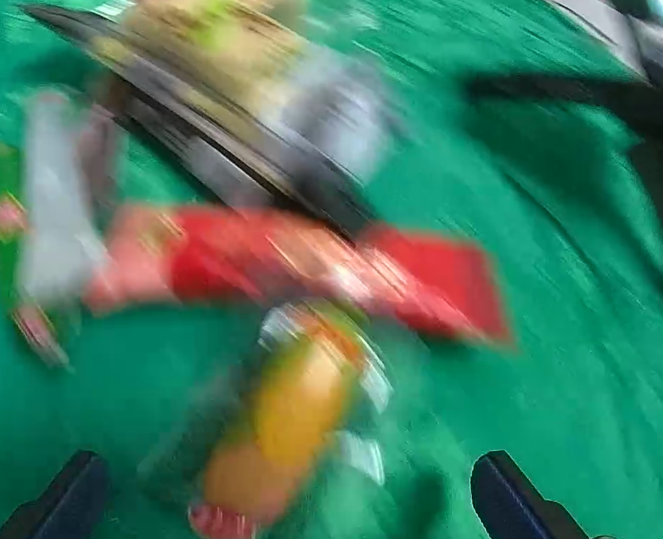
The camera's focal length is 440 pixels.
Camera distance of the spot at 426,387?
About 147 millimetres
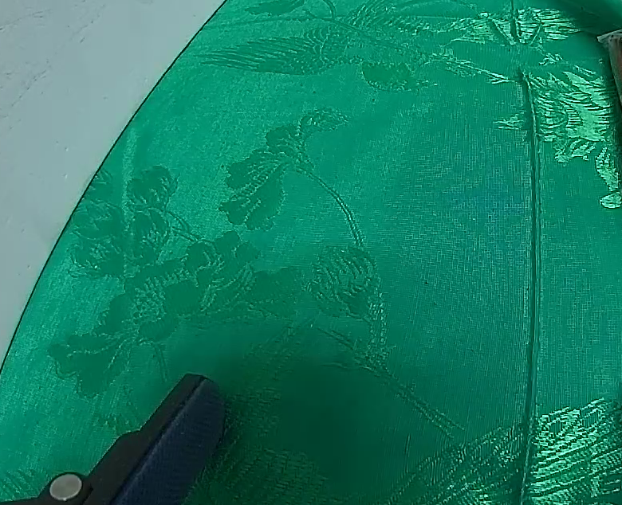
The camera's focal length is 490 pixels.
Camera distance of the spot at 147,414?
About 122 millimetres
